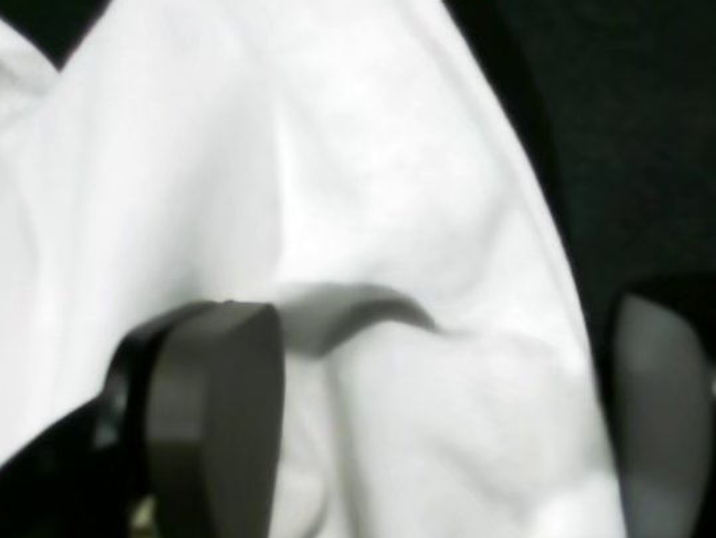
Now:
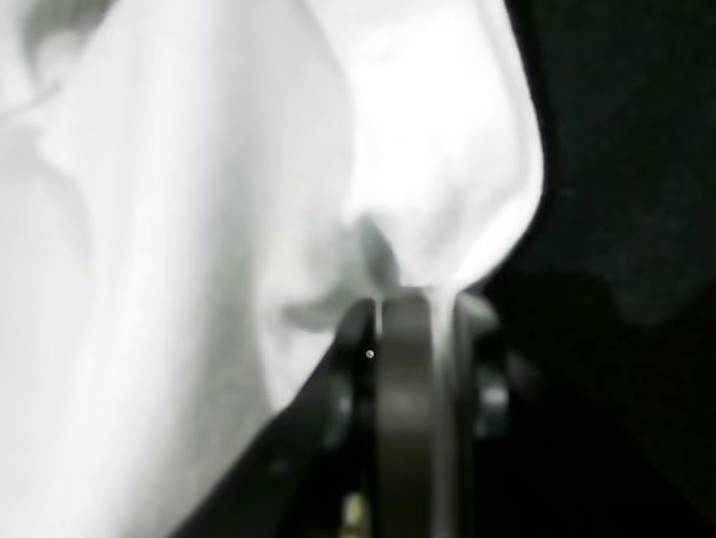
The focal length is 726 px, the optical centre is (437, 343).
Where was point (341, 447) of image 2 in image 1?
on the gripper
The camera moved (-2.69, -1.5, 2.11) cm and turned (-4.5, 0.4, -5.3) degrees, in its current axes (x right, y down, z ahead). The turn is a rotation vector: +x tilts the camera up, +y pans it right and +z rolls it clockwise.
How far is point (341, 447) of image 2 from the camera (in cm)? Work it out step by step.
Same point in image 1: it moves with the camera, so can't triangulate
Depth by eye ≈ 8.4 cm
